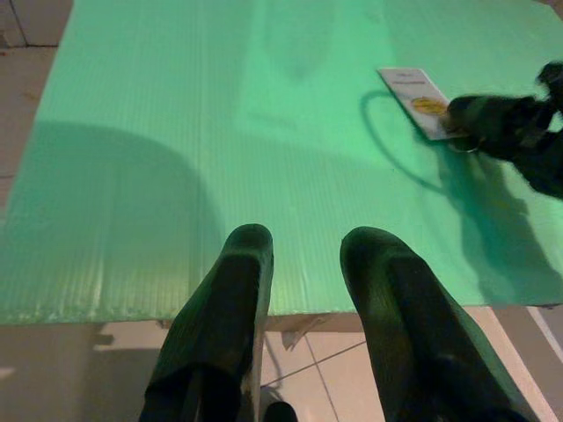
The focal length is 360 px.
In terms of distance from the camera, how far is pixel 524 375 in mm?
839

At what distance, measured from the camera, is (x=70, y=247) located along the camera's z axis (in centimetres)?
14.9

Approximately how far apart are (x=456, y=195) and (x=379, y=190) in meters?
0.06

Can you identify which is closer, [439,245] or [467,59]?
[439,245]

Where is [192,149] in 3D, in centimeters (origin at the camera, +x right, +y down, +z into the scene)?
(-5.1, -3.6, 19.4)

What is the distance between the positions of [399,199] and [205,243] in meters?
0.13

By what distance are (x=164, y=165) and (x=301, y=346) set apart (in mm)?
630

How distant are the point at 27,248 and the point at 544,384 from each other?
1053mm

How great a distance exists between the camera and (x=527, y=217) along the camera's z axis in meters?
0.26

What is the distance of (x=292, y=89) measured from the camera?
0.804 feet

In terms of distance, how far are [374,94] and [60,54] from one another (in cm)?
21.0

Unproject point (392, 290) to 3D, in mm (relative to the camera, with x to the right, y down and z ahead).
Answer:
(21, 15, 70)

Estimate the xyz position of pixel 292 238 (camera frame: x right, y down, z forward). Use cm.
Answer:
(0.4, 1.3, 18.6)

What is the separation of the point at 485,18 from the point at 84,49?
1.525ft

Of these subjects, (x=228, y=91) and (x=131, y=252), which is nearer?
(x=131, y=252)

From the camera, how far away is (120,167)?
0.17 m

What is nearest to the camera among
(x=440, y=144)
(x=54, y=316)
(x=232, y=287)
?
(x=232, y=287)

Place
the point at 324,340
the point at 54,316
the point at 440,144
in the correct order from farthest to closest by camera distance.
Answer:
1. the point at 324,340
2. the point at 440,144
3. the point at 54,316

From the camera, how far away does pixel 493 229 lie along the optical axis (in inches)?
9.38

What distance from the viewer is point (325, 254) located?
0.19 metres

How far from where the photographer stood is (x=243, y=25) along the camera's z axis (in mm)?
264

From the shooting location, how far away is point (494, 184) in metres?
0.26
